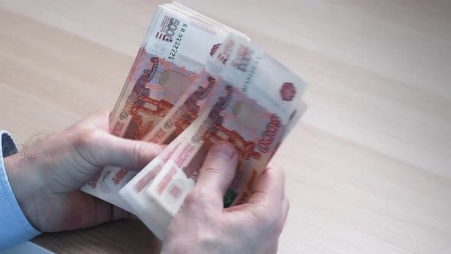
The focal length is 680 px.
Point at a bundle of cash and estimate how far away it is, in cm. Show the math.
Location: (212, 118)
Opposite edges: (137, 216), (280, 63)
Span in pixels = sqrt((280 - 137)^2 + (216 - 63)^2) = 209 px
Physical span ≈ 14.3 cm
Depth = focal length * physical span / span in pixels = 680 * 14.3 / 209 = 46.5 cm
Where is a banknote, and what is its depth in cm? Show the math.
Location: (159, 82)
Opposite edges: (95, 195), (197, 13)
Span in pixels = sqrt((197 - 95)^2 + (195 - 13)^2) = 209 px
Physical span ≈ 15.4 cm
Depth = focal length * physical span / span in pixels = 680 * 15.4 / 209 = 50.1 cm
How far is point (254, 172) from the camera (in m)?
0.480
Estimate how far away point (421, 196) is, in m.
0.552
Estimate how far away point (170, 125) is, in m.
0.487
